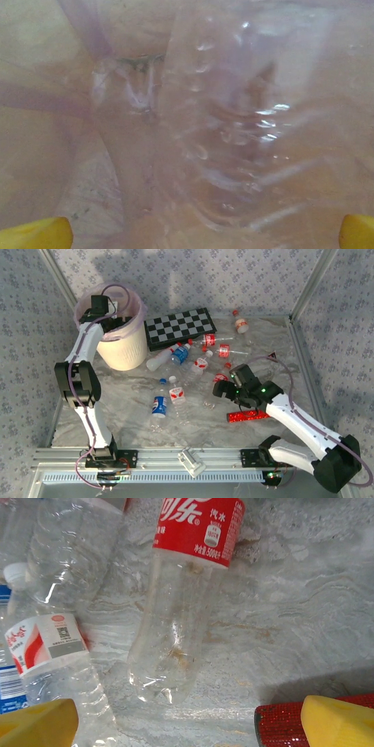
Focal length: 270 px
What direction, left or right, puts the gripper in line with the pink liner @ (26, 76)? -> left
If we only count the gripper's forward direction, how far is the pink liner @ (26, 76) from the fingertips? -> roughly 204 mm
